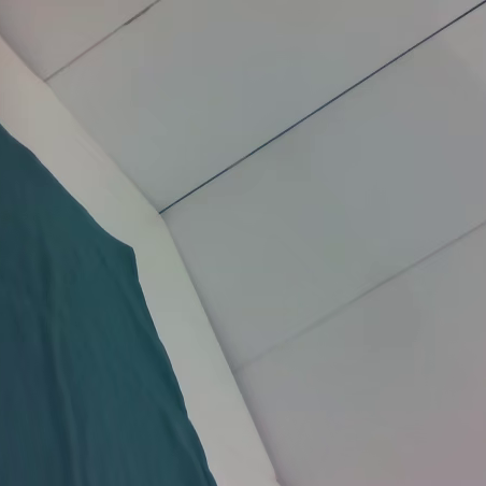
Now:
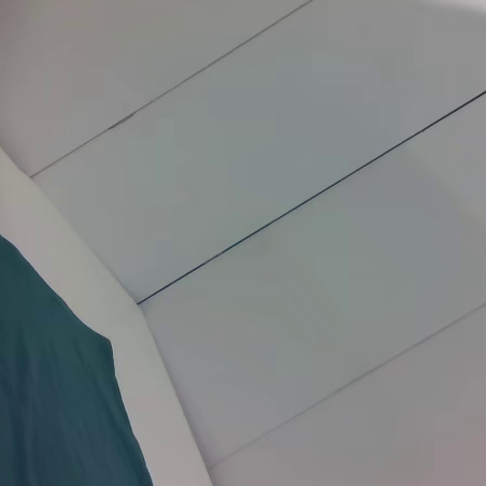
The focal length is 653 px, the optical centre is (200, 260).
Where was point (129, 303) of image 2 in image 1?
[151, 212]
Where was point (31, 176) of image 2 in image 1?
[45, 80]
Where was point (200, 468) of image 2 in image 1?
[225, 371]
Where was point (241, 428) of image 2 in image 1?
[265, 333]
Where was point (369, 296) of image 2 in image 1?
[396, 199]
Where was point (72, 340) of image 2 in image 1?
[95, 247]
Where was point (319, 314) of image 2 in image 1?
[345, 219]
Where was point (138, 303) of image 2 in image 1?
[160, 212]
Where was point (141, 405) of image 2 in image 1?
[166, 311]
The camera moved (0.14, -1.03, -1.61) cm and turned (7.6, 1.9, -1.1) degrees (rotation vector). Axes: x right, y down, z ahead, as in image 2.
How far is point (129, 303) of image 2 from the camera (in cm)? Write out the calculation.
Match in image 1: (151, 212)
Lens distortion: small
Corrected for the turn = (151, 212) rotated by (-7.6, -1.9, 1.1) degrees = (129, 298)
Parallax in y = 298 - 303 = -5 px, too small to triangulate
Depth by eye ≈ 123.0 cm
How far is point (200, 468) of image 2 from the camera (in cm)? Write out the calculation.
Match in image 1: (225, 371)
Lens distortion: small
Corrected for the turn = (225, 371) rotated by (-7.6, -1.9, 1.1) degrees = (201, 463)
Parallax in y = 463 - 468 = -5 px, too small to triangulate
Depth by eye ≈ 101.9 cm
